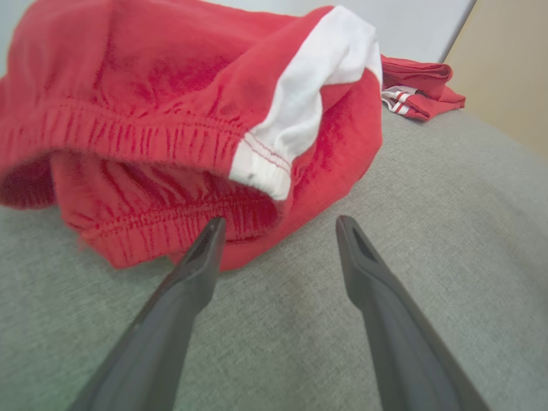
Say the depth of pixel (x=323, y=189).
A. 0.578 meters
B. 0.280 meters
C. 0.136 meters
C
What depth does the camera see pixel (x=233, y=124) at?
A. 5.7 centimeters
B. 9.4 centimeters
B
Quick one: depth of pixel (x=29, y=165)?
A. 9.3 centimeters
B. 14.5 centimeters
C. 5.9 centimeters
A
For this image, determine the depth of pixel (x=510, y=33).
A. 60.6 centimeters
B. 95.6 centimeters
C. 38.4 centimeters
B
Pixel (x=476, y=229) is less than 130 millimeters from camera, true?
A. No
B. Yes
A
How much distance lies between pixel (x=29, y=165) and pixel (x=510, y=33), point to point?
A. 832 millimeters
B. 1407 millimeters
B
